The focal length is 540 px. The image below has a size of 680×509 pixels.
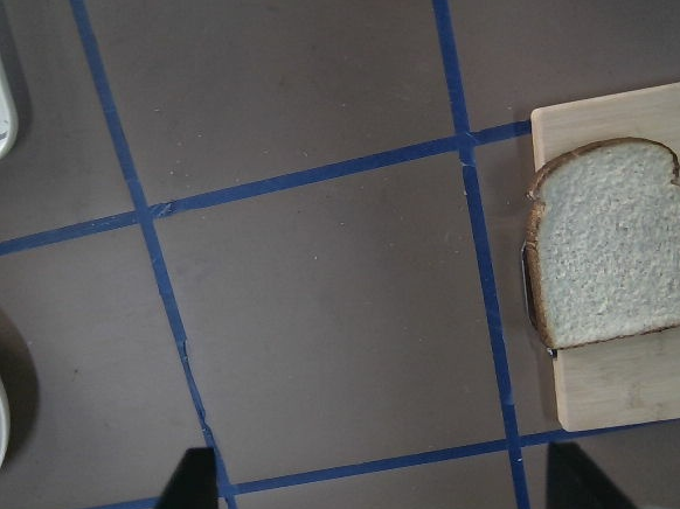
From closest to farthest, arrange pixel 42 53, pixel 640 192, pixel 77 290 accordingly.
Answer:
pixel 640 192, pixel 42 53, pixel 77 290

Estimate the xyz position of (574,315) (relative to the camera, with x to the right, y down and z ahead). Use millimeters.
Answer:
(161, 42, 373)

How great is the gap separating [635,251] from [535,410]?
0.141 metres

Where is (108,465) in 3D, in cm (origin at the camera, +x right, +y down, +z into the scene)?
(-19.4, 17.7, 45.2)

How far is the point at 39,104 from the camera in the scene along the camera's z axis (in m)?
0.385

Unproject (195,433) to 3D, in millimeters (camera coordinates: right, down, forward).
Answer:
(-117, 146, 439)

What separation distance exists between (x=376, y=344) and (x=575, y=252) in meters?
0.154

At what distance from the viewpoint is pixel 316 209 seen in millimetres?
390

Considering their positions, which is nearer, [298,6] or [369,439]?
[298,6]

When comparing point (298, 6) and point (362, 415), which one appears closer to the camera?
point (298, 6)

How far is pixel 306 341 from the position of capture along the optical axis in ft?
1.359

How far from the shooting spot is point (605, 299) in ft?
1.212

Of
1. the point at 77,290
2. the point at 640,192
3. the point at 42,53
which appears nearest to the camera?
the point at 640,192

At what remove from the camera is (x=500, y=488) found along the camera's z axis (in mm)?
433

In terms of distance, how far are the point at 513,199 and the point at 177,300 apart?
0.258m

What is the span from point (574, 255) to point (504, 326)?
0.244 ft

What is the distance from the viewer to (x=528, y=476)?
42.9cm

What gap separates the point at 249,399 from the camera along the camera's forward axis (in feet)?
1.407

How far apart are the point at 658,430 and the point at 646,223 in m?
0.171

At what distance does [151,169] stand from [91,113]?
56mm

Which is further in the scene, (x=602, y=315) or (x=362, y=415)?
(x=362, y=415)

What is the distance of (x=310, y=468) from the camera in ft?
1.443

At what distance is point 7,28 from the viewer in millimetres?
374
